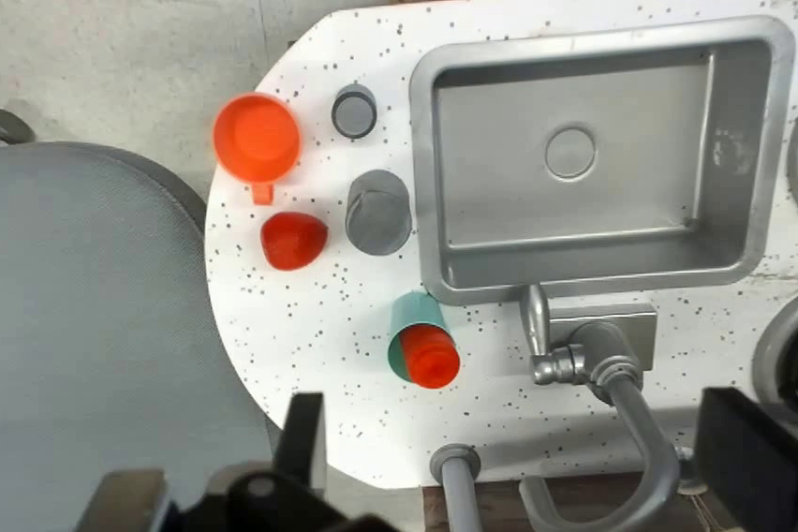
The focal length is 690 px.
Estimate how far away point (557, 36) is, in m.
0.45
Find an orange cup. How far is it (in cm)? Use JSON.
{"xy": [258, 143], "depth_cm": 43.9}
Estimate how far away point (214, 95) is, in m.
1.00
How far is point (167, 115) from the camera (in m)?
1.01
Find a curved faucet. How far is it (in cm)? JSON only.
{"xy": [596, 362], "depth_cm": 46.9}
